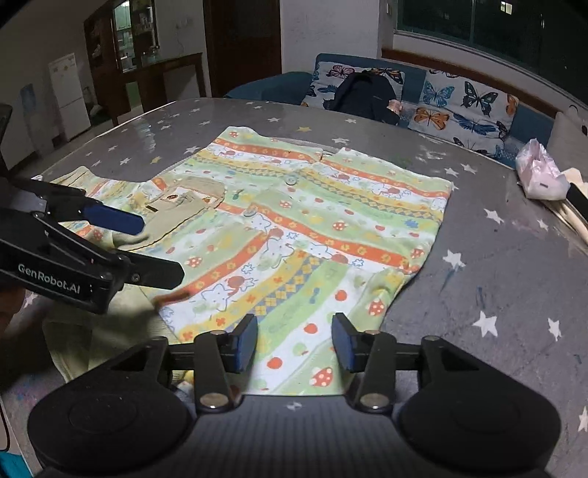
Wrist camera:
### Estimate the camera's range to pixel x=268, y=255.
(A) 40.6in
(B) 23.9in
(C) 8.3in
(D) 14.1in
(C)

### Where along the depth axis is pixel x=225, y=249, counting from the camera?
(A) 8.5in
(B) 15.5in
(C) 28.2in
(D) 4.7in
(A)

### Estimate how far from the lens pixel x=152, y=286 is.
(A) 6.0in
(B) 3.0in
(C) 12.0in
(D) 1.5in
(A)

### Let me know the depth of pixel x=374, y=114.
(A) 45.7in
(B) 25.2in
(A)

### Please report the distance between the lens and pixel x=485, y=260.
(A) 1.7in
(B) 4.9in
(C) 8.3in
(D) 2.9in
(C)

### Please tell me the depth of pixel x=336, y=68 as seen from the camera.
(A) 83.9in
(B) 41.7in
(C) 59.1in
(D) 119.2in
(C)

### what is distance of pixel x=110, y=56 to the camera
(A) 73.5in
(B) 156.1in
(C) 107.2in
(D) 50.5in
(C)

